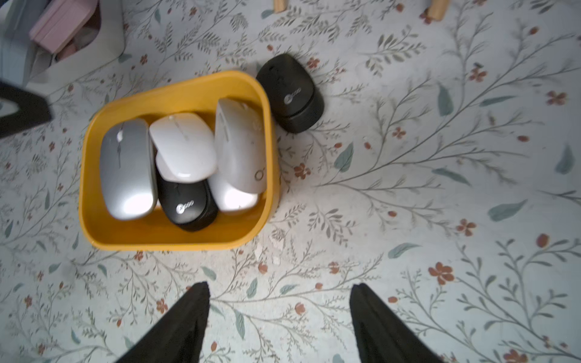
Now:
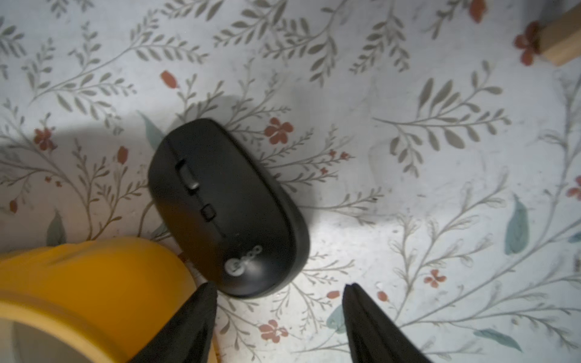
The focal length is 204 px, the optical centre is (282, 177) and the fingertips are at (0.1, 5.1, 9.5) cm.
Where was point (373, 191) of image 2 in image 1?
[358, 85]
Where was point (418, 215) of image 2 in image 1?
[384, 96]
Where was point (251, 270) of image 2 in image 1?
[294, 101]
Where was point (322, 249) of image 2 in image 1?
[332, 117]
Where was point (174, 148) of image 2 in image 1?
[270, 63]
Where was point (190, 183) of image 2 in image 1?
[275, 73]
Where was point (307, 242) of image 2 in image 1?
[323, 111]
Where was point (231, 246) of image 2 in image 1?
[288, 90]
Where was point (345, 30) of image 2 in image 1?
[343, 22]
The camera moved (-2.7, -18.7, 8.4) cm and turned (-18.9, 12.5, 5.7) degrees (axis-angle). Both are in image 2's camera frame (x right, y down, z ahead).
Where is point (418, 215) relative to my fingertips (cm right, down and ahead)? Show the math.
Same point in image 1: (384, 96)
Lens distortion: small
Corrected for the turn = (384, 96) rotated by (18.9, -12.5, -5.7) degrees = (335, 5)
Disparity in y = 5 - 215 = -210 px
Pixels from centre = 5 - 177 = -172 px
Depth = (focal length * move down - pixels from centre * move ahead) / disparity = (204 * (-18.7) - (-172) * 8.4) / (-210) = (-3814.8 - (-1444.8)) / (-210) = -2370 / (-210) = 11.3 cm
Right of the camera = (x - centre x) * depth / focal length = (418 - 282) * 11.3 / 204 = 7.5 cm
Down from the camera = (y - centre y) * depth / focal length = (215 - 177) * 11.3 / 204 = 2.1 cm
Offset = (right, down, depth) - fingertips = (7.5, 2.1, 11.3) - (0.1, 5.1, 9.5) = (7.4, -3.0, 1.8) cm
Would the fingertips close on that exact spot? no
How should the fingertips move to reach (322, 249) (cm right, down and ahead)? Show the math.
Same point in image 1: (332, 117)
Lens distortion: small
Corrected for the turn = (332, 117) rotated by (18.9, -12.5, -5.7) degrees = (280, 32)
Disparity in y = 32 - 249 = -217 px
Pixels from centre = 32 - 177 = -145 px
Depth = (focal length * move down - pixels from centre * move ahead) / disparity = (204 * (-18.7) - (-145) * 8.4) / (-217) = (-3814.8 - (-1218)) / (-217) = -2596.8 / (-217) = 12.0 cm
Right of the camera ~ 2.4 cm
Down from the camera ~ 3.9 cm
Offset = (right, down, depth) - fingertips = (2.4, 3.9, 12.0) - (0.1, 5.1, 9.5) = (2.3, -1.2, 2.5) cm
Would the fingertips close on that exact spot? no
